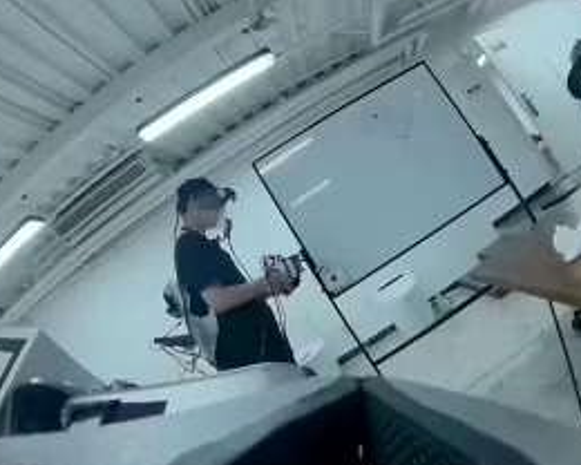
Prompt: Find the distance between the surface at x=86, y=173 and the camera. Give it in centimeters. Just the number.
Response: 316.8

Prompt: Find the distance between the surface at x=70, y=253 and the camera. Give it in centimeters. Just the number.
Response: 361.8

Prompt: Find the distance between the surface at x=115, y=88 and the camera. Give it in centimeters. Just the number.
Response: 229.9

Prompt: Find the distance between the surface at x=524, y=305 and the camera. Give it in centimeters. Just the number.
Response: 199.7

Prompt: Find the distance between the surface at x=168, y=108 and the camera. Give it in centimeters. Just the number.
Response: 242.5

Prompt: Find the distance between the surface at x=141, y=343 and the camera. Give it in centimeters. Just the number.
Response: 389.0

